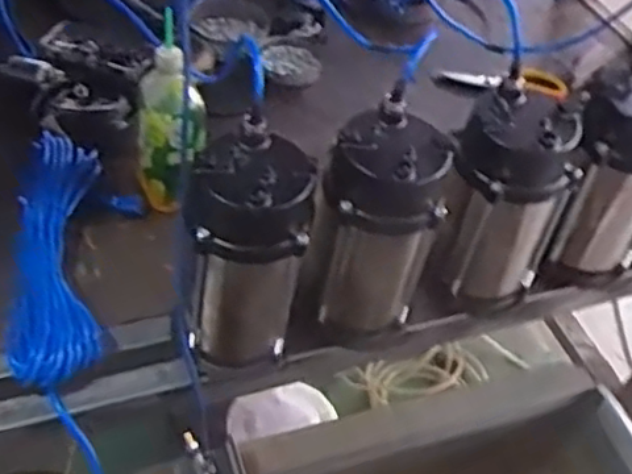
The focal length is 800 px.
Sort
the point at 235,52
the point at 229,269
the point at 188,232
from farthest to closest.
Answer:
the point at 235,52, the point at 229,269, the point at 188,232

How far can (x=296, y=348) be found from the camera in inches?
35.58

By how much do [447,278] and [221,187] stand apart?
0.324 meters

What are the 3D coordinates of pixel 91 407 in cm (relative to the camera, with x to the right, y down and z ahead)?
(-23.3, 17.7, 82.8)

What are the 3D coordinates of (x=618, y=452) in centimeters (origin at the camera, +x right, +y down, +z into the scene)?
(33.3, 23.7, 89.8)

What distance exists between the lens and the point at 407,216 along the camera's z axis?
0.784m

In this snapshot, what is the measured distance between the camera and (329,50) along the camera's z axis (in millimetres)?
1341

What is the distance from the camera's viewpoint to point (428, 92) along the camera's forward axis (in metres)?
1.321

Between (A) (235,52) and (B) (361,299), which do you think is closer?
(B) (361,299)

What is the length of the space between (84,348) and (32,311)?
0.239 ft

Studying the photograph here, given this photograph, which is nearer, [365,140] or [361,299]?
[365,140]

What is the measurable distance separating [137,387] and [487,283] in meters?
0.407

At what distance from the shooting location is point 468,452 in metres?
0.933

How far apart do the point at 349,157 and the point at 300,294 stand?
0.572 ft

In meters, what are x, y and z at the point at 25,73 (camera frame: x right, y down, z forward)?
(-0.416, -0.235, 1.138)

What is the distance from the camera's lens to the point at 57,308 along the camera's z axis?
847 mm

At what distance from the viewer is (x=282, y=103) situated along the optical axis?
1241mm

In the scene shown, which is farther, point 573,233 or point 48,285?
point 573,233

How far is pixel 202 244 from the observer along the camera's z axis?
730 millimetres

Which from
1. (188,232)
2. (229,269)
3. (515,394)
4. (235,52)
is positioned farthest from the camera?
(235,52)

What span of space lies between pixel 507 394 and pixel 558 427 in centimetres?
9.6

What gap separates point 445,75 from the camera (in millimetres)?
1299

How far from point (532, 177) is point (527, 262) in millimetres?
140
